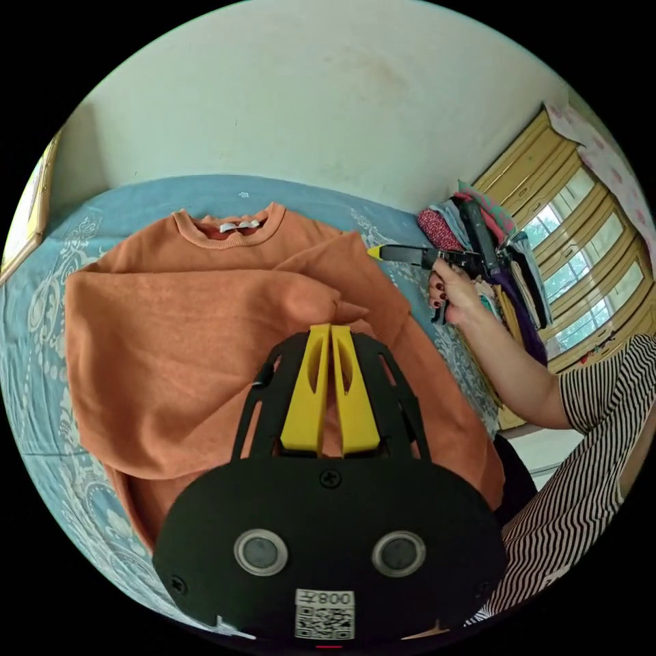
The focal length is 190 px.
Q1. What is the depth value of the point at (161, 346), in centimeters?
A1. 17.6 cm.

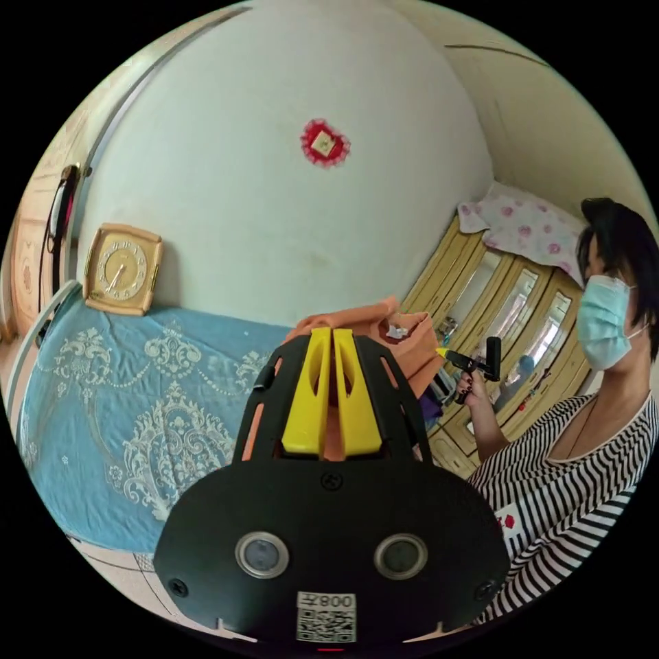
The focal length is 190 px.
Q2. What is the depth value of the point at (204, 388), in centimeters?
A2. 62.5 cm.

